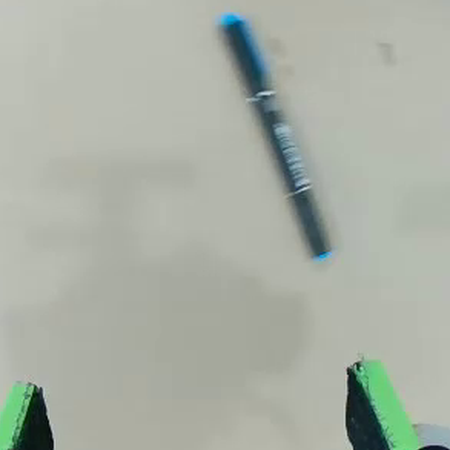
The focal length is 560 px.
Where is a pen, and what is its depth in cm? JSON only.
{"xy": [238, 36], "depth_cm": 26.7}
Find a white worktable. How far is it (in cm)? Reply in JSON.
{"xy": [43, 200], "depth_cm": 29.4}
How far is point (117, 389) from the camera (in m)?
0.295
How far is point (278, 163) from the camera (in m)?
0.276
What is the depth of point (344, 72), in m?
0.268
